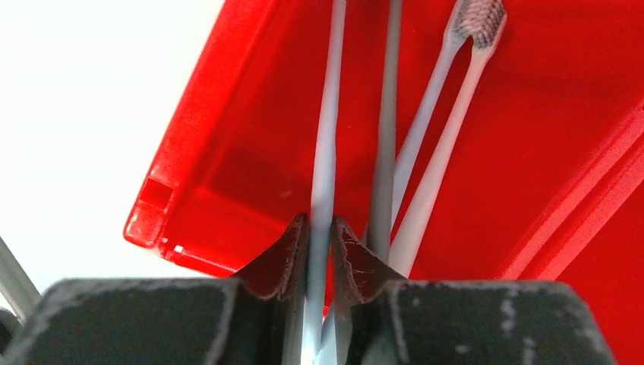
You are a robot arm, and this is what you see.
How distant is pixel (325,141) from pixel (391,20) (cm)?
about 6.1 cm
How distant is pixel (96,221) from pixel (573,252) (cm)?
about 20.8 cm
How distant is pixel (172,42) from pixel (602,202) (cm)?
about 17.3 cm
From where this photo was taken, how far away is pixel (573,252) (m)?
about 0.108 m
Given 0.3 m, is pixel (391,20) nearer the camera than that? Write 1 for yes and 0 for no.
1
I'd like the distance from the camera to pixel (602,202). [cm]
about 10.2 cm
